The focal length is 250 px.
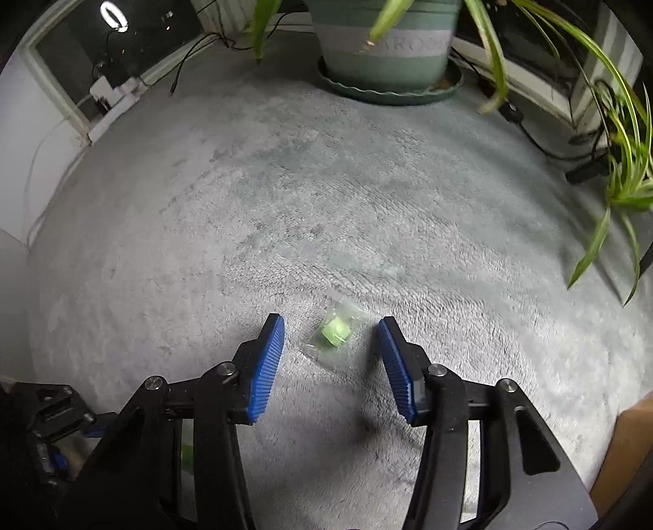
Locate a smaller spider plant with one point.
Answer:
(625, 171)

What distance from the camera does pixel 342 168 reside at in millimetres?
164

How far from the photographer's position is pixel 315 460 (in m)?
0.100

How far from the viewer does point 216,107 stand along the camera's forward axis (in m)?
0.228

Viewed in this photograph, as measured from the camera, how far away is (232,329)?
5.23 inches

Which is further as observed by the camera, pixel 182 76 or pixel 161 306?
pixel 182 76

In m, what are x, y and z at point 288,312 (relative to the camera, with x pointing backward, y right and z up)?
(-0.133, -0.021, -0.030)

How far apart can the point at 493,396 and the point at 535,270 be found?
102mm

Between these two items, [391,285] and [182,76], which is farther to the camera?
[182,76]

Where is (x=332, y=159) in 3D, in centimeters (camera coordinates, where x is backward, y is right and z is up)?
(-16.8, 0.3, 6.9)

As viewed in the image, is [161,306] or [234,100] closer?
[161,306]

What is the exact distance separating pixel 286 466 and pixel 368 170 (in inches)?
7.40

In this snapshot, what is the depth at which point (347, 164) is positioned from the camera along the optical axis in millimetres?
164

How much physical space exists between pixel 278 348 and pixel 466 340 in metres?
0.095

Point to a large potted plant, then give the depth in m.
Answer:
[388,45], 0.134 m

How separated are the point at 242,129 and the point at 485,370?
257mm

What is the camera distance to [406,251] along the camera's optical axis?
0.136 m

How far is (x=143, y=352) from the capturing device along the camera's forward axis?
0.134m

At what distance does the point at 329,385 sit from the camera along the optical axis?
0.377ft
